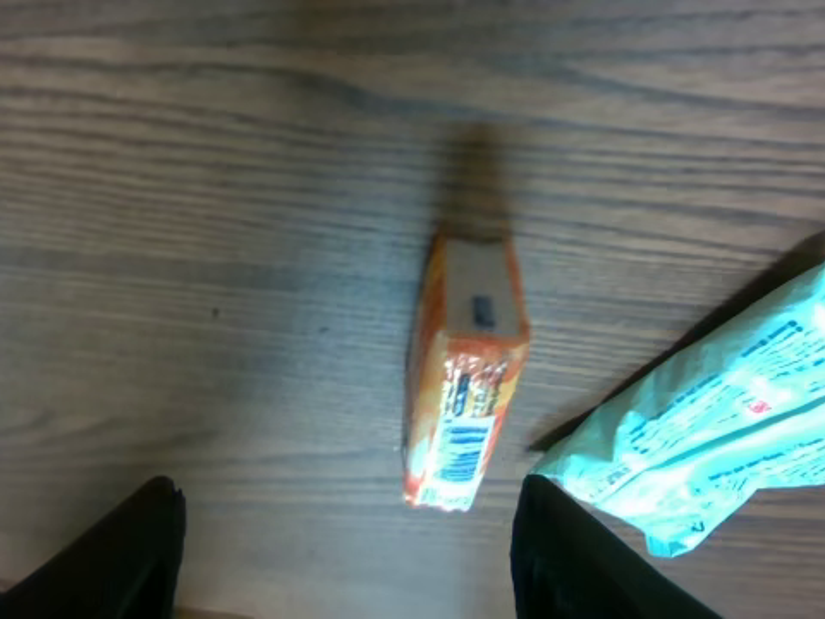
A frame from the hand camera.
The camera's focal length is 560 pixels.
Prompt: Swiping the teal packet at (755, 415) away from the gripper: left or right, from the camera's view?
(A) left
(B) right
Response: (B) right

Prompt: If we keep only the pixel columns to the left of the orange packet at (471, 332)'s center, is the teal packet at (755, 415)'s center kept?
(A) yes
(B) no
Response: (B) no

